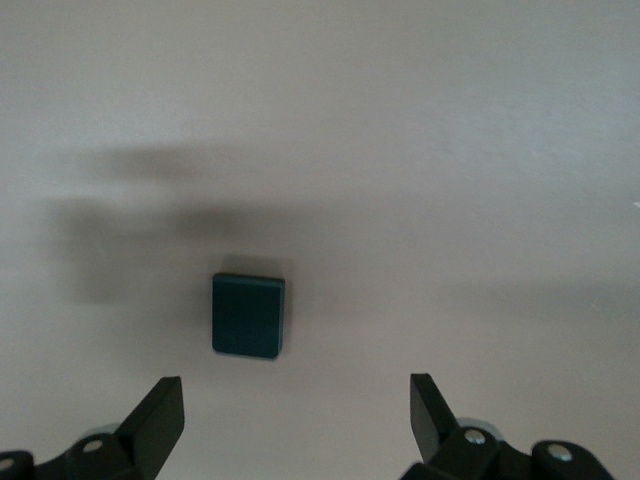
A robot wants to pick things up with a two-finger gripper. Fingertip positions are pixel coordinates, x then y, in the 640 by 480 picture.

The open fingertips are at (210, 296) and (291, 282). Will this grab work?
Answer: Yes

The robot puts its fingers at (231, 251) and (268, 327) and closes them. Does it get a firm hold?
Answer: No

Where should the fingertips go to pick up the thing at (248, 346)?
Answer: [[208, 310], [294, 319]]

